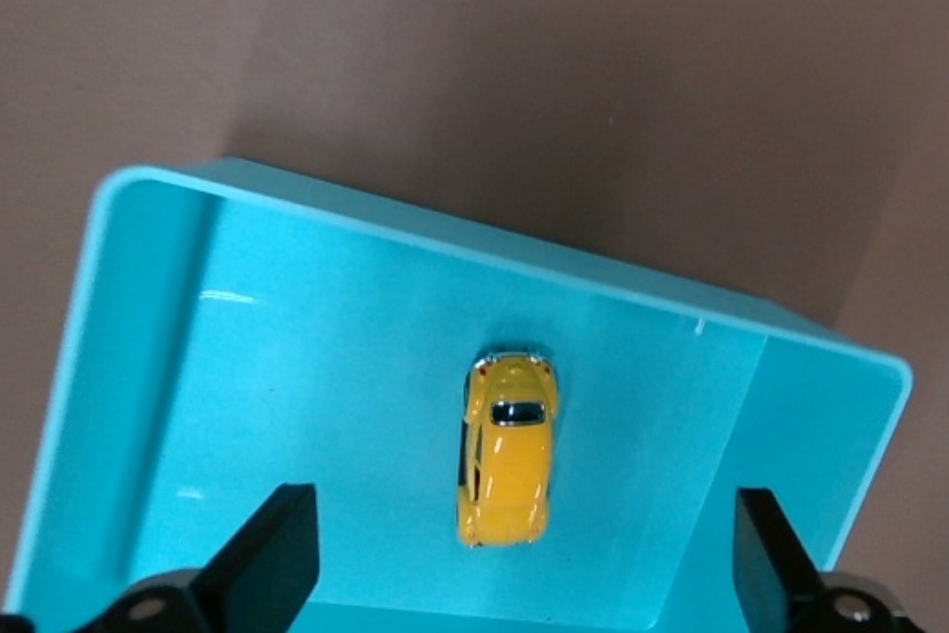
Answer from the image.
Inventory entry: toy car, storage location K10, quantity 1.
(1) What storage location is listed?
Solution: K10
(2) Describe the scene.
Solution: A small yellow toy car sits inside a light blue plastic bin on a brown surface. Two black gripper fingers reach in from the bottom of the view.
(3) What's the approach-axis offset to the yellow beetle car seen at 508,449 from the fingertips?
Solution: Approx. 17 cm.
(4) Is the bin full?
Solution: No, it's mostly empty.
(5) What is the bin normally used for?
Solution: It is normally used for holding and storing items.
